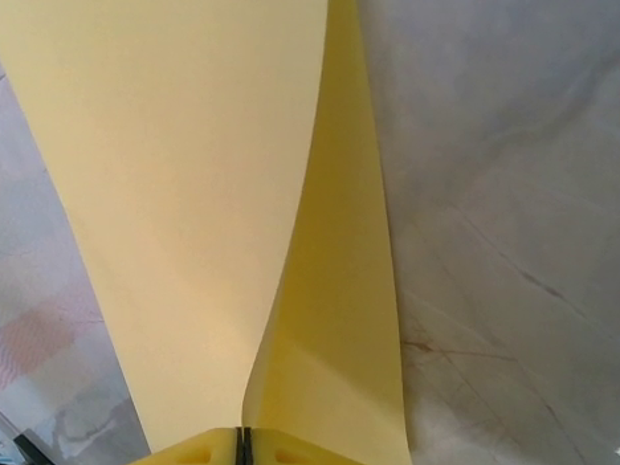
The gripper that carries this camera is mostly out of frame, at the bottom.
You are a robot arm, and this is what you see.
[request] How do I reposition the tool tip sideways and up or down so it's aimed at the sheet at pixel column 204, row 178? I need it in cm.
[reply] 0.7 centimetres left; 4.4 centimetres up
[request] fingertips to the sheet at pixel column 204, row 178, forward component along the approach axis only? I need it in cm.
[reply] 2.4 centimetres
